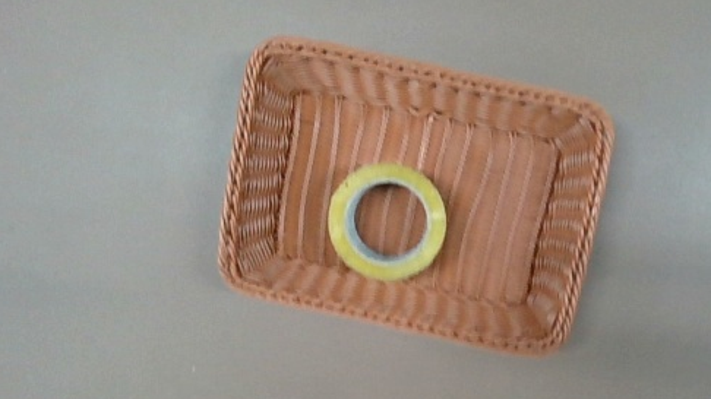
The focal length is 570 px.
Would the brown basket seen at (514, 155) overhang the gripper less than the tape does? no
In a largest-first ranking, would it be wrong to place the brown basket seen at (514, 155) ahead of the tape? no
